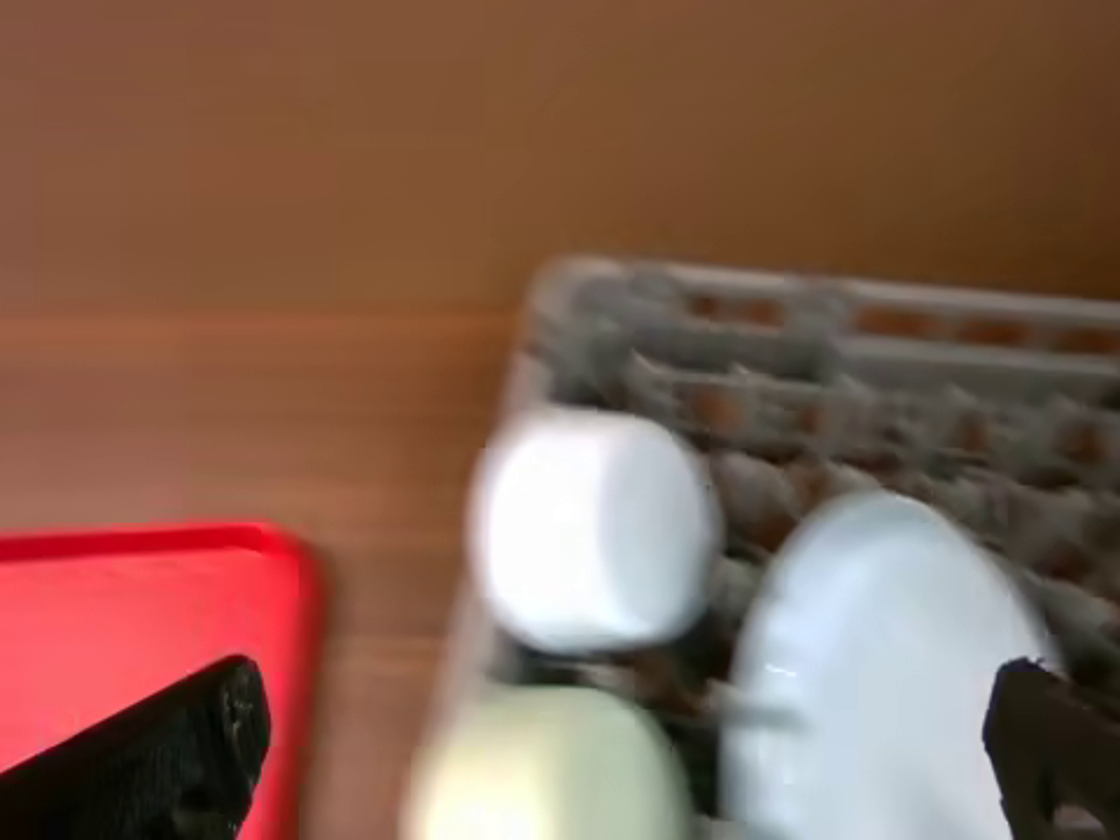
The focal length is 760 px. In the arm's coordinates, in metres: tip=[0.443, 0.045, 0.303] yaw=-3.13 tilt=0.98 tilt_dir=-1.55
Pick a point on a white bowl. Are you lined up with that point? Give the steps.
White bowl: pixel (586, 535)
Where the gripper would land if lowered vertically: (633, 820)
Gap right in the image: about -0.019 m
Gap up in the image: about 0.097 m
Image right, in the arm's axes = (cos(yaw), sin(yaw)) = (cos(-3.13), sin(-3.13)) = (-1.000, -0.012)
Image up, in the arm's axes = (-sin(yaw), cos(yaw)) = (0.012, -1.000)
Move = gap right * image right + gap up * image up = -0.019 * (-1.000, -0.012) + 0.097 * (0.012, -1.000) = (0.020, -0.097) m
Target = tip + move = (0.443, 0.045) + (0.020, -0.097) = (0.463, -0.052) m
Length of the move = sqrt(0.020^2 + (-0.097)^2) = 0.099 m
Lined up (within 0.02 m)? 0.099 >= 0.02, so no
